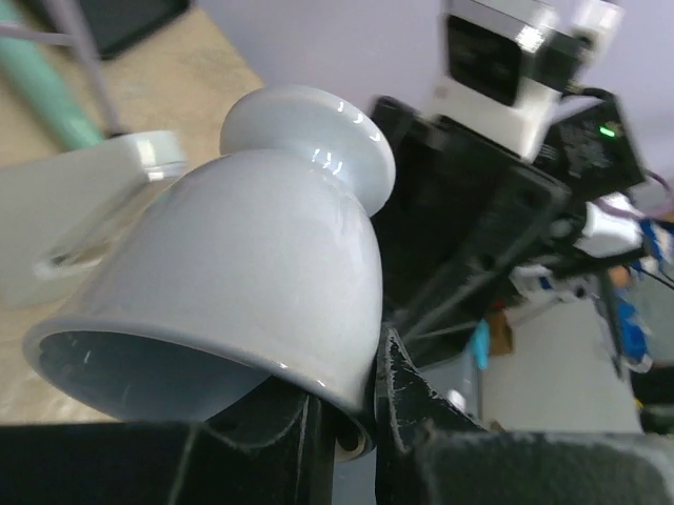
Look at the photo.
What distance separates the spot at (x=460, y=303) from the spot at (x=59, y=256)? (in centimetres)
About 31.3 centimetres.
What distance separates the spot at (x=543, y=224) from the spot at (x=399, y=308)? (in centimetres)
About 7.9 centimetres.
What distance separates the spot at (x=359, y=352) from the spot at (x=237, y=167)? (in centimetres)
About 6.1 centimetres.
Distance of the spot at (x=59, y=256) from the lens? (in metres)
About 0.366 metres.
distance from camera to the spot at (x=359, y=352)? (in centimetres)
About 10.3 centimetres.
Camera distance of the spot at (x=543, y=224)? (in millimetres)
About 185 millimetres.
